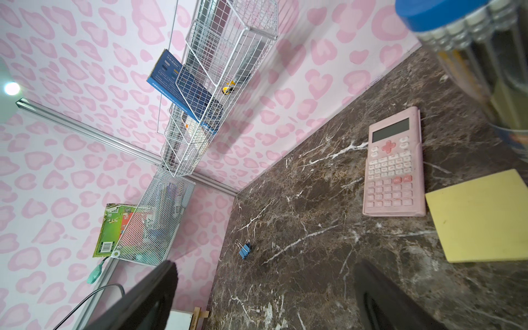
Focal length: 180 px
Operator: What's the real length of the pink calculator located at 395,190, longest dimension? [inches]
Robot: Probably 6.4 inches.
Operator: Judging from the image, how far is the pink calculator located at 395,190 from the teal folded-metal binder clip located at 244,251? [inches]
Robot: ~19.9 inches
